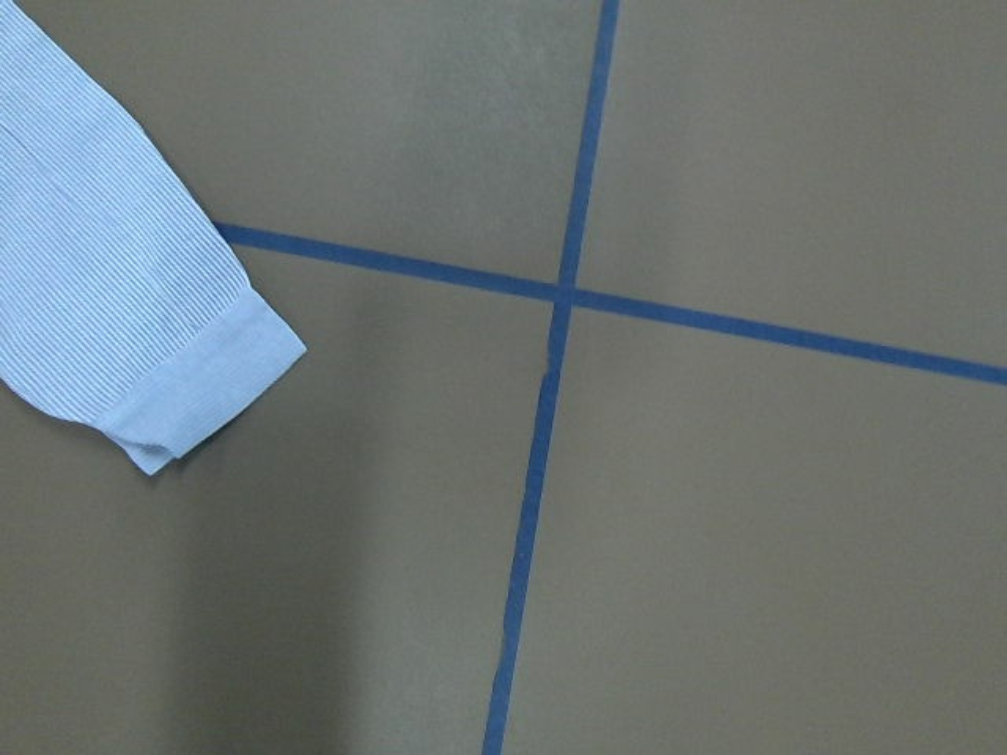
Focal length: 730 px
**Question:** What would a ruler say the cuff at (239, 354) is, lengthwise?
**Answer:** approx. 10.1 centimeters

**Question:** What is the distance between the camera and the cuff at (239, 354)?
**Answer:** approx. 38.1 centimeters

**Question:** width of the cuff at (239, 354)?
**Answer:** approx. 4.4 centimeters

